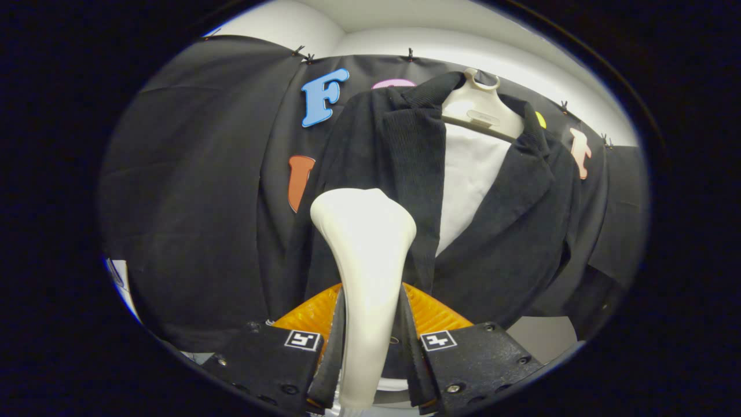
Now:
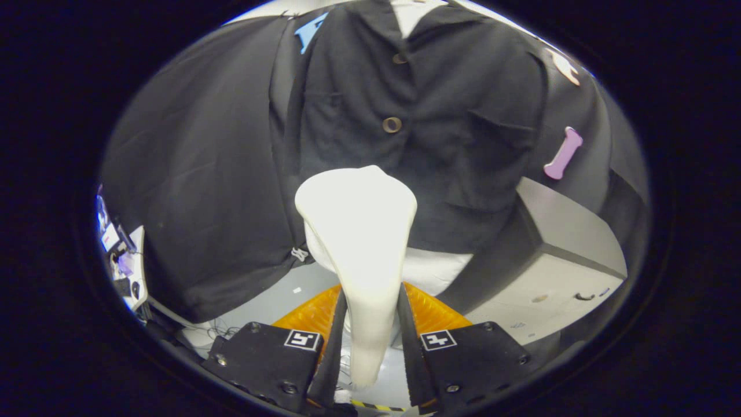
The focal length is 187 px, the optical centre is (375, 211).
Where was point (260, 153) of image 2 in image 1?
[245, 237]
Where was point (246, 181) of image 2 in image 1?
[229, 260]
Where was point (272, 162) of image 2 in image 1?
[255, 247]
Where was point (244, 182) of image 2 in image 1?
[226, 261]
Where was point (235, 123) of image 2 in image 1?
[223, 200]
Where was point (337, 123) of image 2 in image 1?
hidden
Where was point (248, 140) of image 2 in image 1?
[234, 222]
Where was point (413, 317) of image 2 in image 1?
on the gripper
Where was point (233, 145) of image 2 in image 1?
[219, 224]
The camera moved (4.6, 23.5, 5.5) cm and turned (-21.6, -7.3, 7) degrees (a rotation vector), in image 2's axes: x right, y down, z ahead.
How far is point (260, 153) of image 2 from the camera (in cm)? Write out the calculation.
Match in image 1: (245, 237)
Lens distortion: too large to triangulate
Estimated depth: about 70.9 cm
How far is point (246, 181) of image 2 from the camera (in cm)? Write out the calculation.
Match in image 1: (229, 260)
Lens distortion: too large to triangulate
Estimated depth: about 72.9 cm
